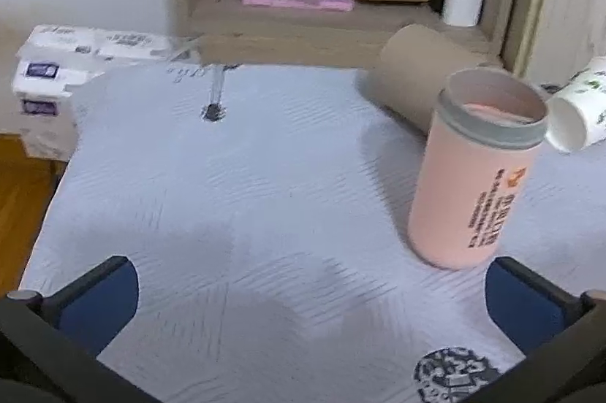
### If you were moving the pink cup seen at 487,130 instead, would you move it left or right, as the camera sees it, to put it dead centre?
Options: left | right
left

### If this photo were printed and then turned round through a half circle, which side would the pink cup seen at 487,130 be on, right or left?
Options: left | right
left

